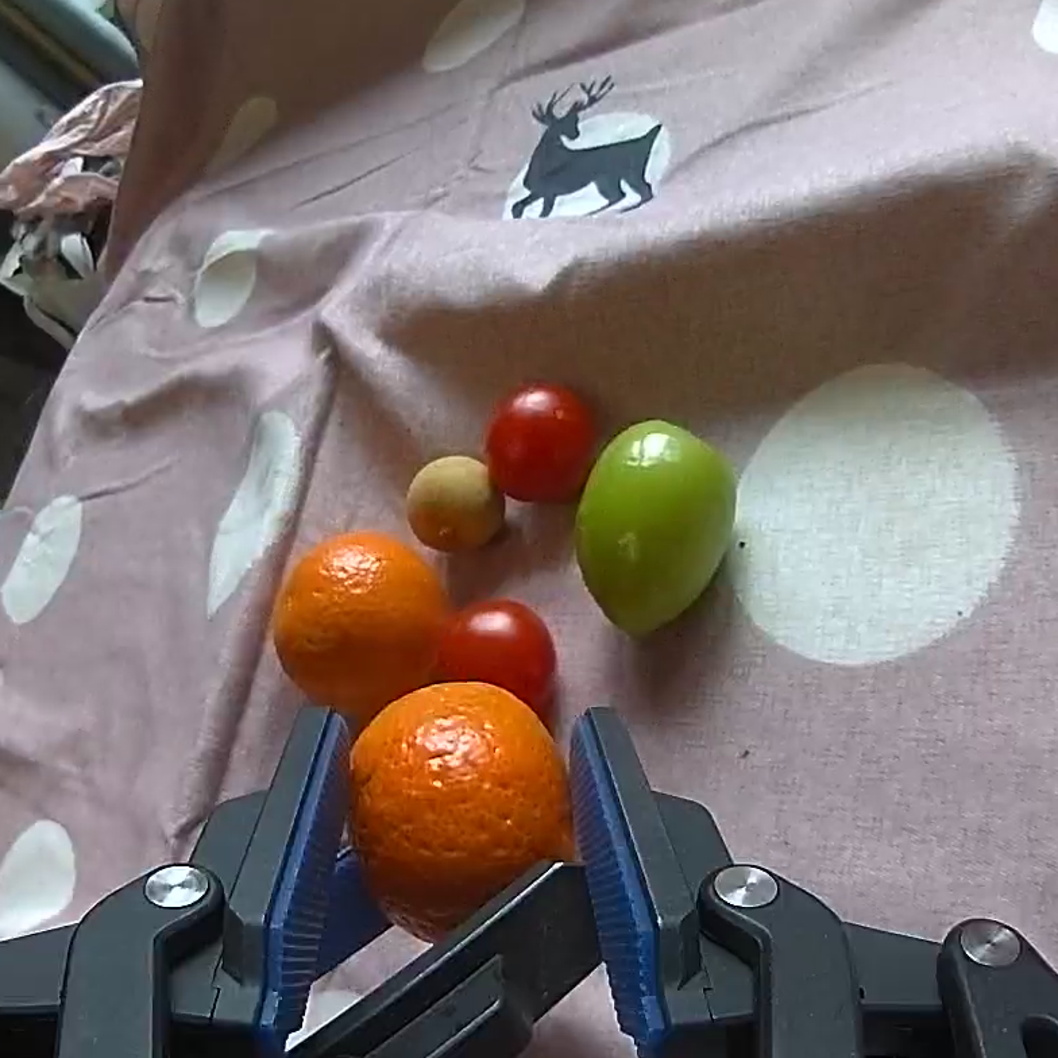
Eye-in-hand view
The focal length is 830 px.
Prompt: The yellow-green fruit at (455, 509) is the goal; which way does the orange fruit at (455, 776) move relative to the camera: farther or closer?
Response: Farther.

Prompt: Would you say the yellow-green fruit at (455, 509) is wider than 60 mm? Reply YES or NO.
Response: NO.

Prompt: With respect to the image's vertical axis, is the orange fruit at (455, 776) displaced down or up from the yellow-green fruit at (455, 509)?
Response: Down.

